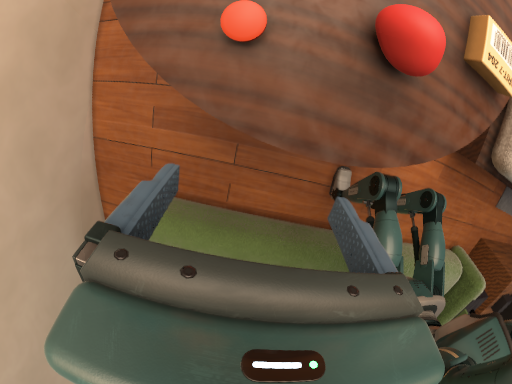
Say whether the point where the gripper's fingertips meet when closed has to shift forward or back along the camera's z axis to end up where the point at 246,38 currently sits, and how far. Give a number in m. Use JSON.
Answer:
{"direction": "forward", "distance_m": 0.087}

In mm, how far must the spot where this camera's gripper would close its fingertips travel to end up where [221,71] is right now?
220

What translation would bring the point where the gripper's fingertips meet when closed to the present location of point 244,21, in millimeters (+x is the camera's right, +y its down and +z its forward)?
(-16, -217, 73)

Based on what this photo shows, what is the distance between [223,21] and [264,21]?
0.173 ft

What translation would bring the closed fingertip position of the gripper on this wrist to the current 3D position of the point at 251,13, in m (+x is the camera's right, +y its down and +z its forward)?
(-0.007, -0.227, 0.067)

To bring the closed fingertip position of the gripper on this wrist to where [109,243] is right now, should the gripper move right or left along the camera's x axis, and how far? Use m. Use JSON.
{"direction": "left", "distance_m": 0.046}

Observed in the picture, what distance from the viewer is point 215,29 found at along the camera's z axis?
0.818 feet

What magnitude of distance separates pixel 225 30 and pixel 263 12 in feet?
0.180

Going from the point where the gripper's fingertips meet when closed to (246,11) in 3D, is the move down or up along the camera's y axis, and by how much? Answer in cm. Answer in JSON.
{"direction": "up", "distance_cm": 23.0}

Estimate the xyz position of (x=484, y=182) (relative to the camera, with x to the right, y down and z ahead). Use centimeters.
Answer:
(181.2, -7.5, 110.3)

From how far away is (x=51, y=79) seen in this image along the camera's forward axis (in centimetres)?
63.2

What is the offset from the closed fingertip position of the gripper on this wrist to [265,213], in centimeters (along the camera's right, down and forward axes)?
(5.5, 12.7, 117.3)

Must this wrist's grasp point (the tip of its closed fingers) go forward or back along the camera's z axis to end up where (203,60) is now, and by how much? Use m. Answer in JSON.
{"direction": "forward", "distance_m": 0.121}

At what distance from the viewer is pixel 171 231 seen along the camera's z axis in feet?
3.401

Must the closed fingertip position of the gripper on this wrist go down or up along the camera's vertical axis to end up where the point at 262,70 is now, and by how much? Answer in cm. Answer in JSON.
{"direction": "up", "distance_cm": 16.9}

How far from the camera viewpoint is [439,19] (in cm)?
19.3

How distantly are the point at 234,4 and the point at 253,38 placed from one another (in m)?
0.056

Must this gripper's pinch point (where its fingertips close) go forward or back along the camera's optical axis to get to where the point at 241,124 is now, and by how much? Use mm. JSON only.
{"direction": "forward", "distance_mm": 169}

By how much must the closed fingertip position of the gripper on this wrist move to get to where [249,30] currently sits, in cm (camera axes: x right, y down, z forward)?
(-1.0, -20.6, 7.9)

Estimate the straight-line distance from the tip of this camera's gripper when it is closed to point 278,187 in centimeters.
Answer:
108.8
